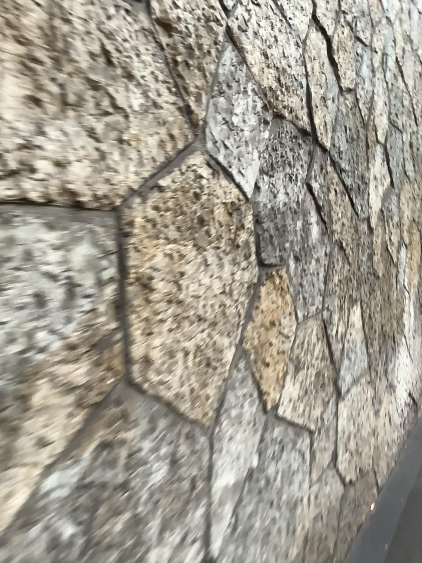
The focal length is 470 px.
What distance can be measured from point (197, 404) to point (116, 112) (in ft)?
2.16

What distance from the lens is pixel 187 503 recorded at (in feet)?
3.42

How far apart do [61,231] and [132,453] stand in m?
0.45

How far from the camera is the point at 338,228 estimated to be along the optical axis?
1.91 m

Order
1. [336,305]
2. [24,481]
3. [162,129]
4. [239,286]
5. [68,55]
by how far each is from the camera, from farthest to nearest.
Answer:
[336,305]
[239,286]
[162,129]
[68,55]
[24,481]

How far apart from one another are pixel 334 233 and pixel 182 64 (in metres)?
1.06

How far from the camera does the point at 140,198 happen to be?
0.91 metres

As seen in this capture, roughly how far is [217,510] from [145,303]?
0.60 metres

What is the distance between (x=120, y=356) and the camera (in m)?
0.87

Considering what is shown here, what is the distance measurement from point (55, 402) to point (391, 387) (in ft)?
7.79

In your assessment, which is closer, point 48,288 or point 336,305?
point 48,288

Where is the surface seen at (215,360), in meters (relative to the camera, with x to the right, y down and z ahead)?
(0.01, 0.21, 1.15)

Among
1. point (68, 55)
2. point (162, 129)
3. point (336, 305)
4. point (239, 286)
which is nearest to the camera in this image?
point (68, 55)

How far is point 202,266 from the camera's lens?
1.09 metres

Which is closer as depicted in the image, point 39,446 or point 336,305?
point 39,446

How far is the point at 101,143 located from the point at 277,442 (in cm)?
107

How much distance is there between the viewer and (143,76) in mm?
917

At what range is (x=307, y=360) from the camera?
5.42 feet

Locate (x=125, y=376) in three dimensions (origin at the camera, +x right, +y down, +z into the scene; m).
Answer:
(-0.16, 0.19, 0.88)

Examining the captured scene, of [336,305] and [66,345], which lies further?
[336,305]

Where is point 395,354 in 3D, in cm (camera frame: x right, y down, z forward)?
(107, 46, 270)

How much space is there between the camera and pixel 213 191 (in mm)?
1124

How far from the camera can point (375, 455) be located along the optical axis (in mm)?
2492
